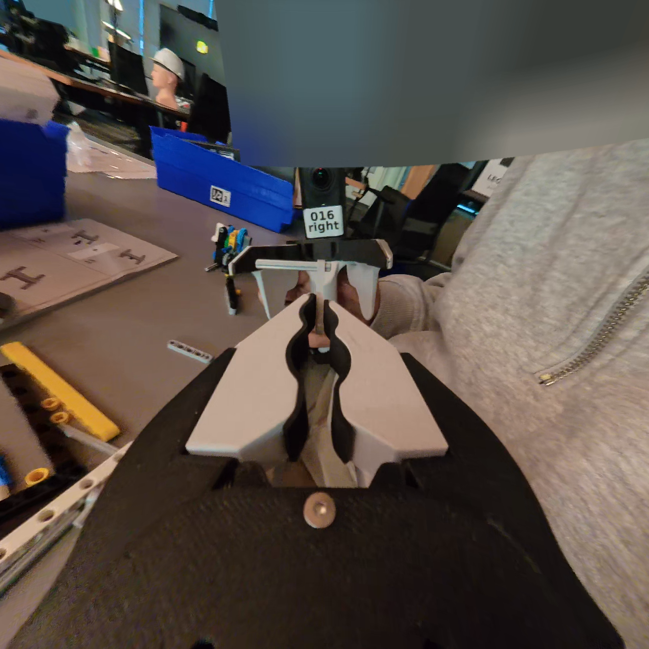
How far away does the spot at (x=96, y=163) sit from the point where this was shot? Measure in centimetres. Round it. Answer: The depth is 54 centimetres.
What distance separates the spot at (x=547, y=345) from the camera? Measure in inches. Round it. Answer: That's 6 inches.
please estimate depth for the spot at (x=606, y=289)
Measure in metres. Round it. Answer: The camera is 0.13 metres from the spot at (x=606, y=289).
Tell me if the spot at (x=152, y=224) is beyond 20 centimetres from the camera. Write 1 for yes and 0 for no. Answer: 1
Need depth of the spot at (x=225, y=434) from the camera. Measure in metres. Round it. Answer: The camera is 0.07 metres from the spot at (x=225, y=434).
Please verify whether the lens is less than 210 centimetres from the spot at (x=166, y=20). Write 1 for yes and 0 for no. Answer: 0
